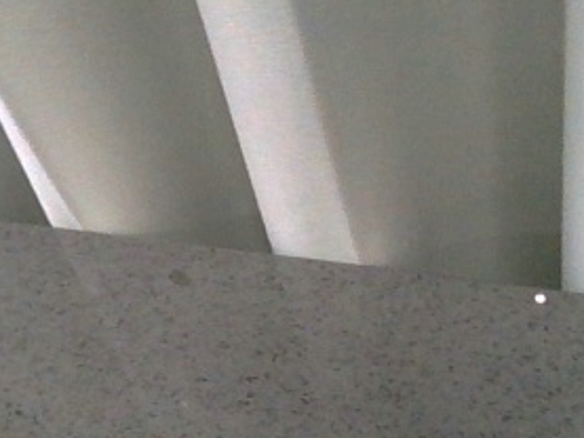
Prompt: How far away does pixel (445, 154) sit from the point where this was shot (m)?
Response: 0.400

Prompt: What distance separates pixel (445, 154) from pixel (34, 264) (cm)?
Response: 23.1

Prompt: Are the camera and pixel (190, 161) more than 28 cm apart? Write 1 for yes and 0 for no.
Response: 1

